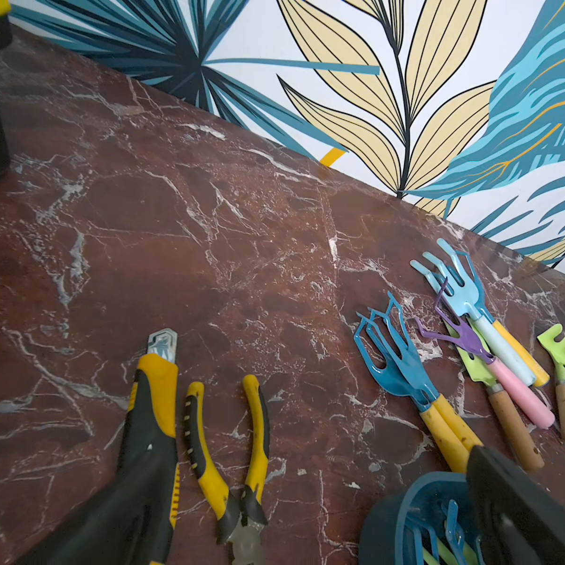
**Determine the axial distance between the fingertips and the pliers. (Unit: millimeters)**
60

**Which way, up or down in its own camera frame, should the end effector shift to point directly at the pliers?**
down

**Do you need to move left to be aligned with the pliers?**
yep

